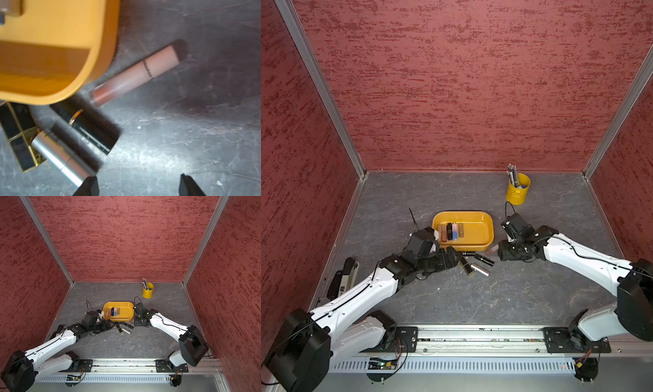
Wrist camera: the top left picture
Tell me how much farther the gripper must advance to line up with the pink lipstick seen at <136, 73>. About 0.079 metres.
